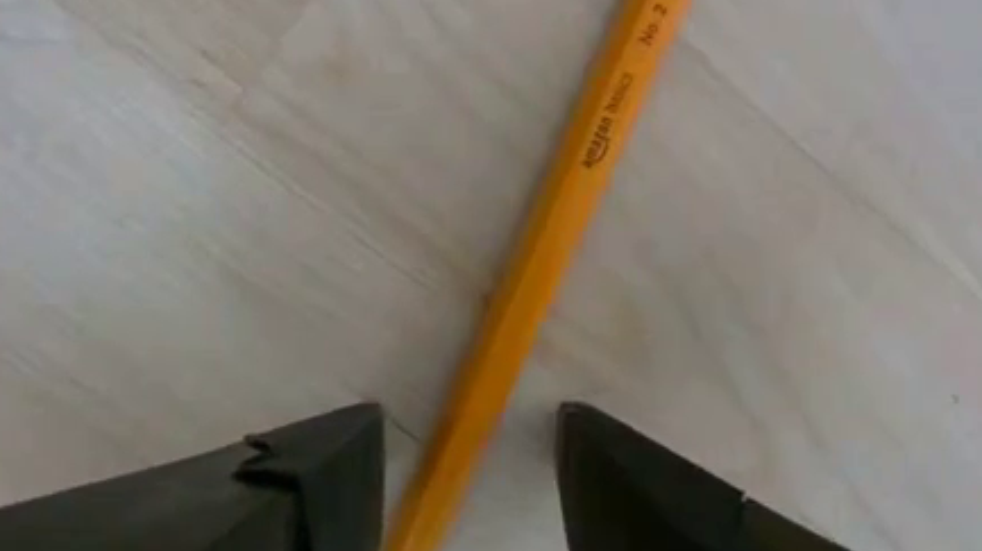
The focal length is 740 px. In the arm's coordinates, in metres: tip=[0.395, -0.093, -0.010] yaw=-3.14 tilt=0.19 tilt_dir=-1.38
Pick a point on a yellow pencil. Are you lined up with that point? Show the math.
Yellow pencil: at (545, 277)
Going straight down, the gripper lands at: (471, 448)
Error right in the picture: about 0.009 m
Error up in the picture: about 0.026 m
Picture right, in the arm's axes = (cos(yaw), sin(yaw)) = (cos(-3.14), sin(-3.14)) = (-1.000, -0.002)
Picture up, in the arm's axes = (-sin(yaw), cos(yaw)) = (0.002, -1.000)
Move = error right * picture right + error up * picture up = 0.009 * (-1.000, -0.002) + 0.026 * (0.002, -1.000) = (-0.009, -0.026) m
New position = tip + move = (0.395, -0.093) + (-0.009, -0.026) = (0.386, -0.119) m
Length of the move = sqrt((-0.009)^2 + (-0.026)^2) = 0.028 m
Lined up (within 0.02 m)? 0.028 >= 0.02, so no
